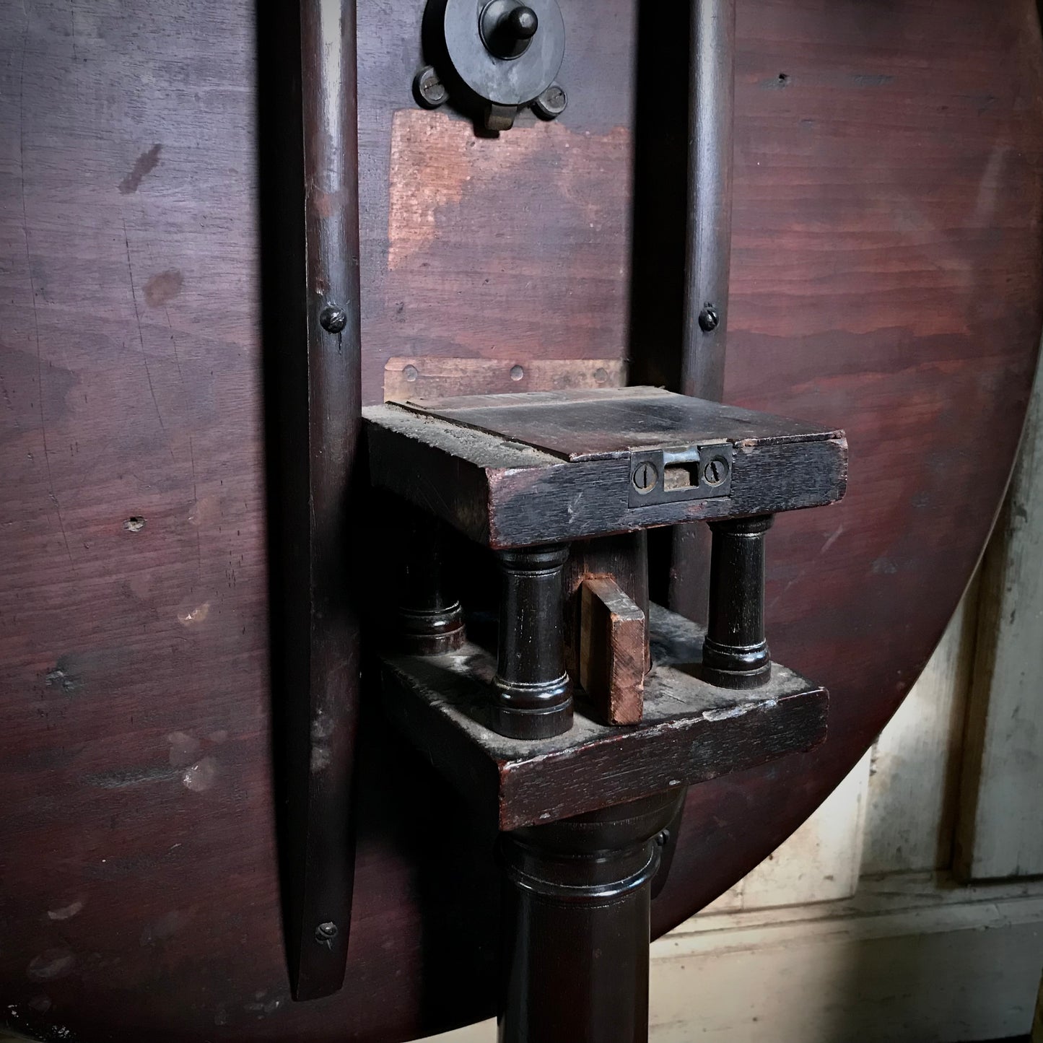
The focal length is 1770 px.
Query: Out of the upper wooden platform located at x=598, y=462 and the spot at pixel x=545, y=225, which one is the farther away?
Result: the spot at pixel x=545, y=225
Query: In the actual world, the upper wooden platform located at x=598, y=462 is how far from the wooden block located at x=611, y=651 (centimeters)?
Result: 10.8 cm
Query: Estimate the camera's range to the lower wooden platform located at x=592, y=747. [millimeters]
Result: 874 mm
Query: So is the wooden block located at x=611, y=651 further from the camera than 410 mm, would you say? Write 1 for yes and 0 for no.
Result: 1
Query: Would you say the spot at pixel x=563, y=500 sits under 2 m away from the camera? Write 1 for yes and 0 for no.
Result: 1
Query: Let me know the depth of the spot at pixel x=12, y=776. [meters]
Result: 0.960 m
